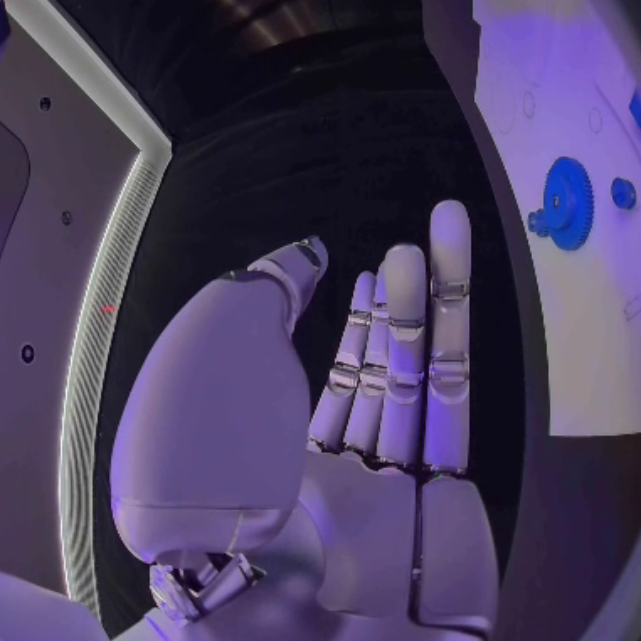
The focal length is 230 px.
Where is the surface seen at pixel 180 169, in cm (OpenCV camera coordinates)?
(-85.4, -76.9, 113.9)

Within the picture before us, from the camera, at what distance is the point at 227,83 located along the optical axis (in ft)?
3.366

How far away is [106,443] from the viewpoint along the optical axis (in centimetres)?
89.4

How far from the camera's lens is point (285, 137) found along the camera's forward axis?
89.8 cm

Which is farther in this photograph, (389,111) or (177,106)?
(177,106)

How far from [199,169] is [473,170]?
4.292ft

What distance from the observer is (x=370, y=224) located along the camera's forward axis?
0.696 metres

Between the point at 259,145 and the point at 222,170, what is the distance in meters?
0.217

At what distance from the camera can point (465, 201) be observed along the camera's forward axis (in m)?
0.620

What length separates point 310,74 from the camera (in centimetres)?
96.0

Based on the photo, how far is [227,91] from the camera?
3.517 ft

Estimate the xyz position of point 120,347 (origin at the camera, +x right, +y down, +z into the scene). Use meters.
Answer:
(-1.147, 0.128, 0.995)

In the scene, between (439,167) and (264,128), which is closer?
(439,167)

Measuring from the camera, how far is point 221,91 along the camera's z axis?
106.4cm

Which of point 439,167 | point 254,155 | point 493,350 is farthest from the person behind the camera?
point 254,155

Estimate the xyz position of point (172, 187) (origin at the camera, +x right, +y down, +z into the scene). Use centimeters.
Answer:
(-89.2, -66.3, 112.3)

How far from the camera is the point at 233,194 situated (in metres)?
0.917

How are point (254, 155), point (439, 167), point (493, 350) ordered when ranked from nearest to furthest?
point (493, 350)
point (439, 167)
point (254, 155)

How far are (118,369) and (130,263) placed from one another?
0.556m

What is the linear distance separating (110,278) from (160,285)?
51.6cm

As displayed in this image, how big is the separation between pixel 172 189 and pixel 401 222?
4.245 ft

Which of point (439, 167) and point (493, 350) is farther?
point (439, 167)

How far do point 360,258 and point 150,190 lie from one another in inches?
58.82
